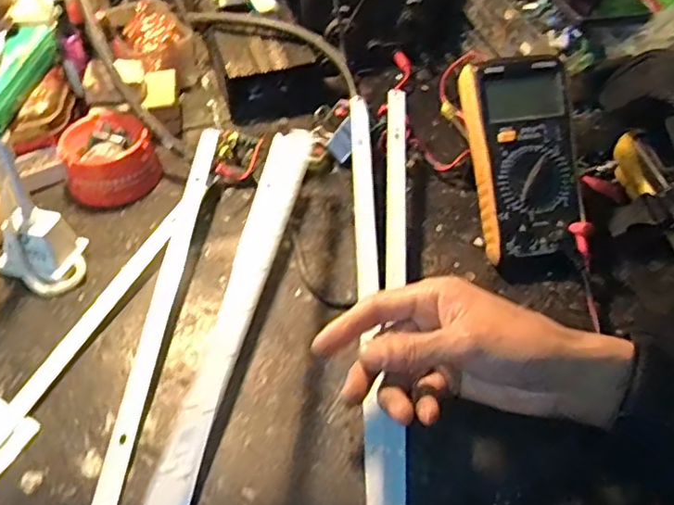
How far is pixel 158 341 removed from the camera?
0.436 m

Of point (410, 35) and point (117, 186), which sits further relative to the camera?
point (410, 35)

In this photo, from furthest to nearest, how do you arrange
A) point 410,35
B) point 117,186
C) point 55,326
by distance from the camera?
point 410,35, point 117,186, point 55,326

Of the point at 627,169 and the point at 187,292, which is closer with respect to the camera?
the point at 187,292

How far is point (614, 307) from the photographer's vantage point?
1.575ft

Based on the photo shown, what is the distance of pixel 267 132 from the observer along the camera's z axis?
643 millimetres

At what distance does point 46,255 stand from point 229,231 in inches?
5.83

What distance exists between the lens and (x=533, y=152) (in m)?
0.488

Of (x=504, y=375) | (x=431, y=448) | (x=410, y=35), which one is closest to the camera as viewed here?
(x=504, y=375)

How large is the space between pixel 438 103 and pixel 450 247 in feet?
0.720

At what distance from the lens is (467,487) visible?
1.272 ft

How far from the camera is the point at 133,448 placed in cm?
38.8

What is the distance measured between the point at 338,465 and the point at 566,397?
148 millimetres

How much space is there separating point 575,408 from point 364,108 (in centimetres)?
33.5

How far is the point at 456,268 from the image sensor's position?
0.505m

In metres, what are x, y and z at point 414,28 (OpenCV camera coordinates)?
(0.091, -0.264, 0.697)

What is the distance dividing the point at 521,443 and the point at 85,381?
0.991 feet

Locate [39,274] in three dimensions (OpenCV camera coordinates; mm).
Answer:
(-240, 18, 479)

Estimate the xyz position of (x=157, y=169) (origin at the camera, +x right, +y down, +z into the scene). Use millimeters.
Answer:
(-172, -80, 566)

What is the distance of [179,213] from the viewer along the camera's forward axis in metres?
0.513

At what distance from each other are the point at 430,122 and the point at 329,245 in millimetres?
210

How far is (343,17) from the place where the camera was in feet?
2.142

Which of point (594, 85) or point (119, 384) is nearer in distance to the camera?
point (119, 384)
